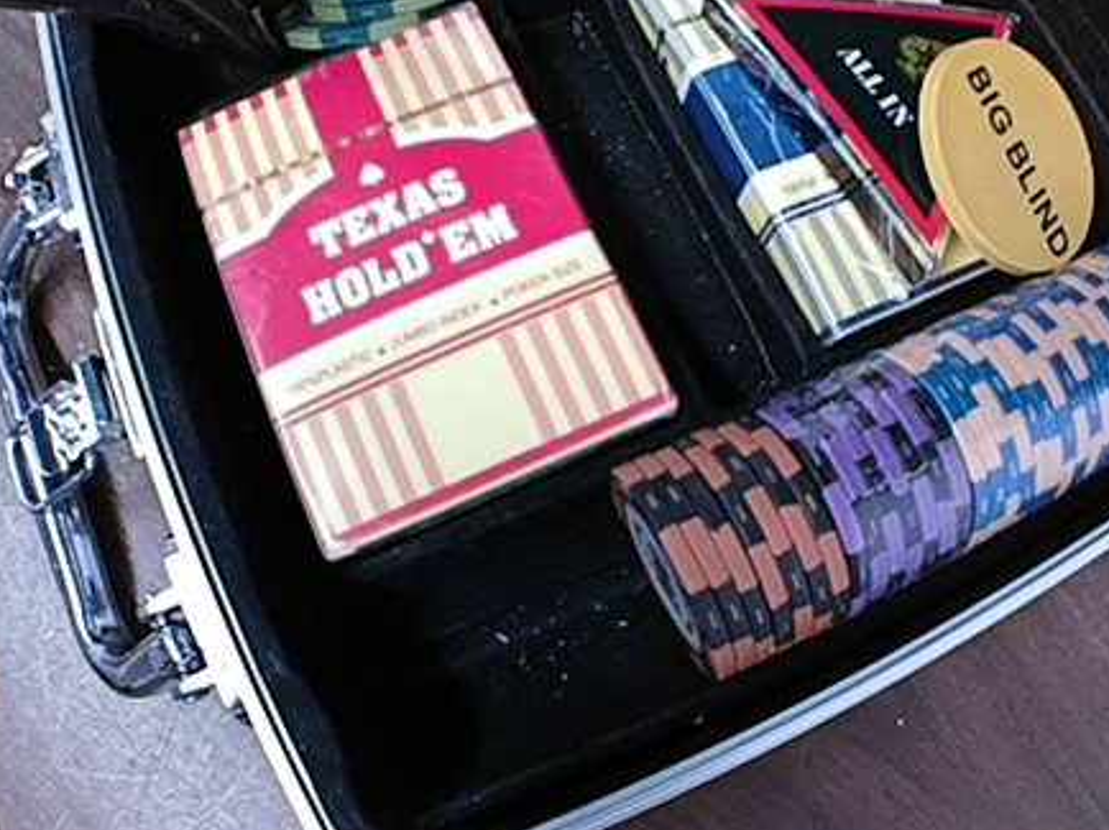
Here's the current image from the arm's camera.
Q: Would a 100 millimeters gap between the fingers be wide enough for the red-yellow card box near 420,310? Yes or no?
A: yes
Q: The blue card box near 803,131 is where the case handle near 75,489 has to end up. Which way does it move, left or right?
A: right
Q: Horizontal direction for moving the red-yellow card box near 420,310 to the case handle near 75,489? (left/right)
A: left
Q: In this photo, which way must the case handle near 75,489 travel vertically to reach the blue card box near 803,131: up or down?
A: up
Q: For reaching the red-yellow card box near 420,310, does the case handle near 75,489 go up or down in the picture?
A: up
